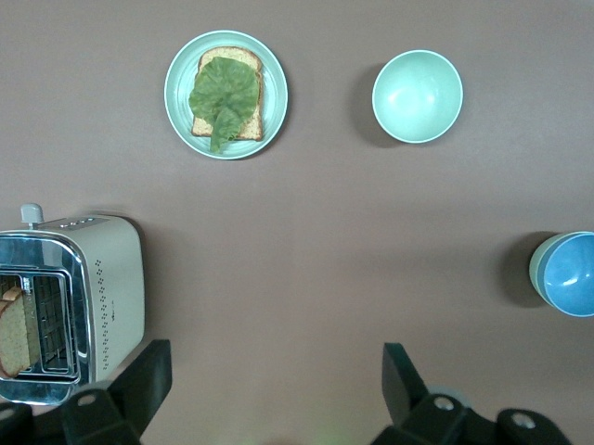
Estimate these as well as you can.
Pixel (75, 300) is 17.5 centimeters above the table.
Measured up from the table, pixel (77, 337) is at 17.4 centimeters.
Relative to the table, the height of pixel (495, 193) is 0.0 centimeters.
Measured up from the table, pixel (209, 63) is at 3.2 centimeters.
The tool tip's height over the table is 47.0 centimeters.
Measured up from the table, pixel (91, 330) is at 17.1 centimeters.
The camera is 62.2 centimeters above the table.
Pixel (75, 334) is 17.3 centimeters above the table.
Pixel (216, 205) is 0.0 centimeters above the table.
